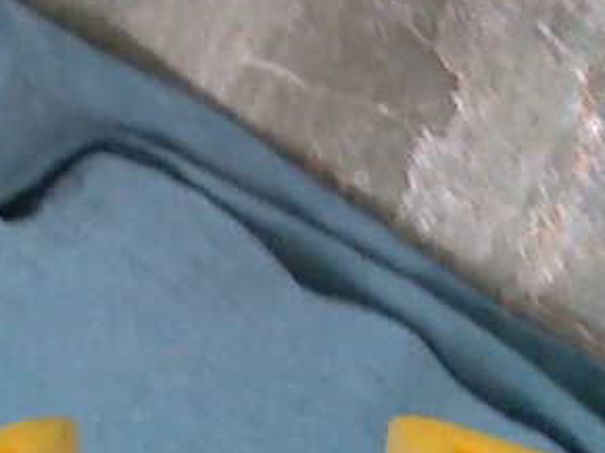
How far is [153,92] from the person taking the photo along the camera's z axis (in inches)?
5.37

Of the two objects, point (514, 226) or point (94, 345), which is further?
point (94, 345)

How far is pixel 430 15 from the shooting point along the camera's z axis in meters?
0.12

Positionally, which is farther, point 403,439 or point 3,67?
point 3,67

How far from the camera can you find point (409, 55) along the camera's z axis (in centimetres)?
12.8

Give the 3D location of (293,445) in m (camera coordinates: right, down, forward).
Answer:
(-0.002, 0.041, 0.160)

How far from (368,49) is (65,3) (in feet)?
0.17

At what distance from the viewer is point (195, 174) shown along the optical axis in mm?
141

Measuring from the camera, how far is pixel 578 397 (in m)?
0.14

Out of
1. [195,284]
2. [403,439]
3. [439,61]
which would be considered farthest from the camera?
[195,284]

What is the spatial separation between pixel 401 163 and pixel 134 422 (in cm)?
7.7

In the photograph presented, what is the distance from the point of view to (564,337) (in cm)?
14.2

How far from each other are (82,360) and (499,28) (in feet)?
0.33

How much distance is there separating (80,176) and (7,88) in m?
0.02

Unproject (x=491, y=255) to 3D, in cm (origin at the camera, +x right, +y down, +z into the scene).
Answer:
(3.1, 0.5, 13.9)

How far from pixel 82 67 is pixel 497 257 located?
0.252 feet

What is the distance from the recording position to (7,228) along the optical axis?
154 mm

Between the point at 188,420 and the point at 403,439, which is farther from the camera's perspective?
the point at 188,420

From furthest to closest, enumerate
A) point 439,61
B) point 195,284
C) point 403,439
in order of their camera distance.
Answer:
point 195,284 > point 439,61 > point 403,439

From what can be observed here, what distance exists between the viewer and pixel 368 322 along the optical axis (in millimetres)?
145

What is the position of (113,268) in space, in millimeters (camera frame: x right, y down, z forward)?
(-36, 8, 153)

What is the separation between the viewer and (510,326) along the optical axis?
0.14 m
